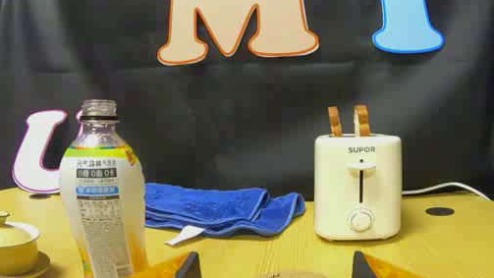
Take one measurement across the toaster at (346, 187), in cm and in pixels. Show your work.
Real size ≈ 12.7 cm
Endpoints: (314, 187), (401, 187)
Apparent size = 401 − 314 = 87 px
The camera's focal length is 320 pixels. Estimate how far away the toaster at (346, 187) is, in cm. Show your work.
Distance = focal length × real size ÷ apparent size = 320 × 12.7 ÷ 87 = 46.7 cm
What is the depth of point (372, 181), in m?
0.425
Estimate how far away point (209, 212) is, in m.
0.547
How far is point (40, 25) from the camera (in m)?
0.800
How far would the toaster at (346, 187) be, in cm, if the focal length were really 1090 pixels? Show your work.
Distance = focal length × real size ÷ apparent size = 1090 × 12.7 ÷ 87 = 159.1 cm
